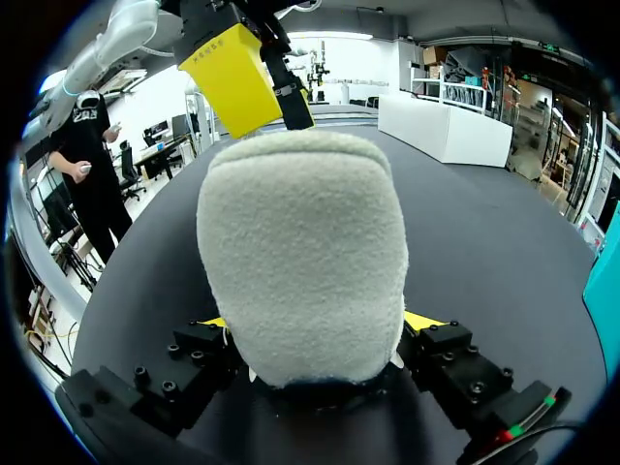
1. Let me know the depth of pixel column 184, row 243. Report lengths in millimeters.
Approx. 214 millimeters
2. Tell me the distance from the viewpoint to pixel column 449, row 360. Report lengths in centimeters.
Approx. 5 centimeters
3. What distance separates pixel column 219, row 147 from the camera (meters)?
Approx. 0.64 meters
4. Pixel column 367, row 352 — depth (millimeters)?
Approx. 62 millimeters
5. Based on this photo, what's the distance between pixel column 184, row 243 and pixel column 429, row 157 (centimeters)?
Approx. 52 centimeters
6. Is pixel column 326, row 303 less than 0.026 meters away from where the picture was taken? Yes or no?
No
